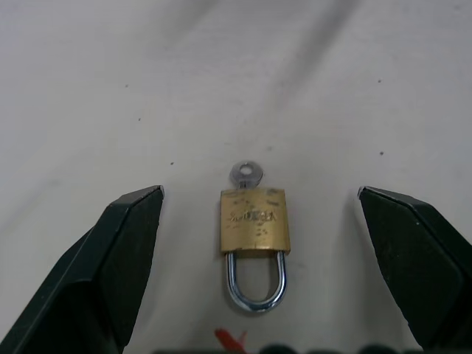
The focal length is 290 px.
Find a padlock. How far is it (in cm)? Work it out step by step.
Location: (254, 223)
Edge pixels: (255, 163), (255, 311)
Size in pixels = 311 − 163 = 148 px
Physical size ≈ 5.1 cm
Distance = focal length × physical size / size in pixels = 290 × 5.1 / 148 = 10.0 cm
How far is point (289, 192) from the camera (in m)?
0.105
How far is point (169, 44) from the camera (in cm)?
14.7
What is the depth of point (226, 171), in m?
0.110
